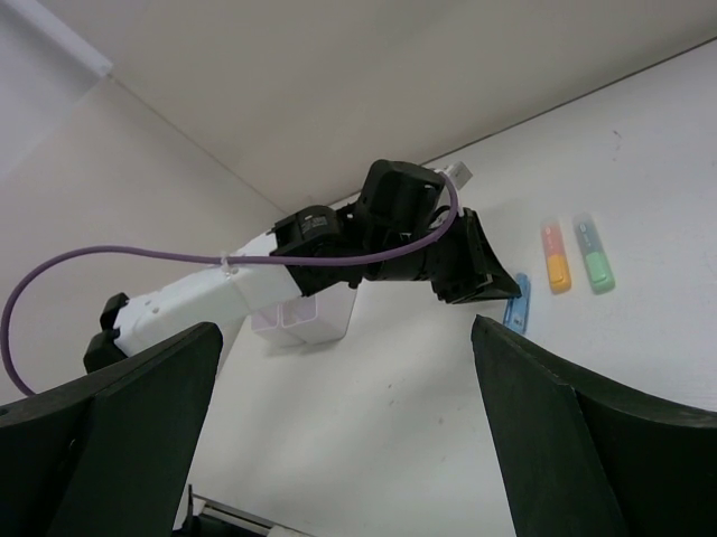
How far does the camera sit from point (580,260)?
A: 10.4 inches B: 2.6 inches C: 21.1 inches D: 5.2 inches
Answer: C
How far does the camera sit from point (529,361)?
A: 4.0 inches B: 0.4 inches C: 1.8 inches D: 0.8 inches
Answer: A
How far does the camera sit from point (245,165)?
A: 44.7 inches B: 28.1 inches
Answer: A
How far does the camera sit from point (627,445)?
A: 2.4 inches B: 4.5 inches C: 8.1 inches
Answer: A
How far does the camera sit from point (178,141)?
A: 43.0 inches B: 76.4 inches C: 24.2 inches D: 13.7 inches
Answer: A
